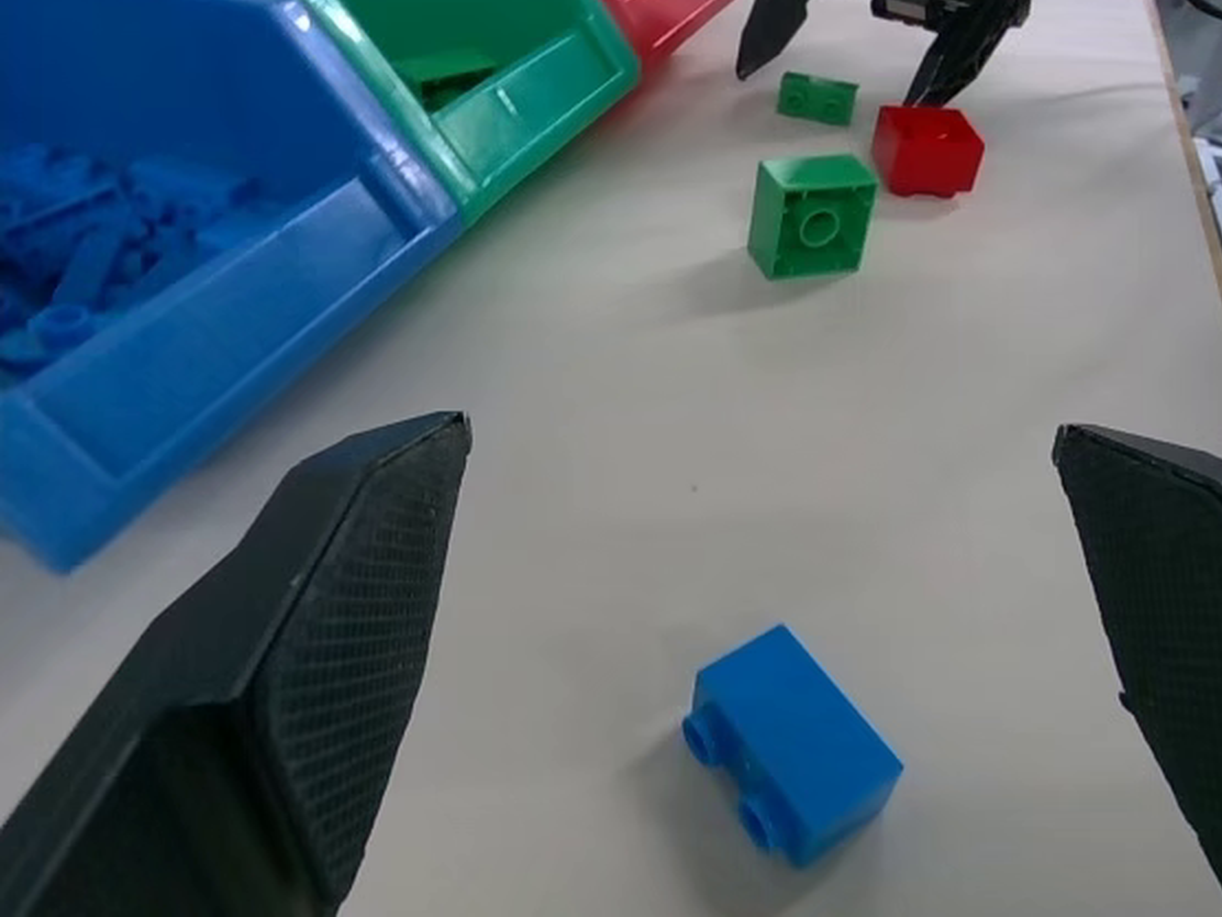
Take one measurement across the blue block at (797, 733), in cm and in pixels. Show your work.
Real size ~ 2.3 cm
Endpoints: (736, 785), (844, 695)
Apparent size = sqrt((844 - 736)**2 + (785 - 695)**2) = 141 px
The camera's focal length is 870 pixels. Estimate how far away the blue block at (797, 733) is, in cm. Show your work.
Depth = focal length * real size / apparent size = 870 * 2.3 / 141 = 14.2 cm
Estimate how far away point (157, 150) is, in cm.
23.9
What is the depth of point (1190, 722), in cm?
7.4
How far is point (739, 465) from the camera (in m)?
0.21
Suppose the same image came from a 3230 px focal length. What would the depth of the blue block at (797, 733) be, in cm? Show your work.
Depth = focal length * real size / apparent size = 3230 * 2.3 / 141 = 52.7 cm
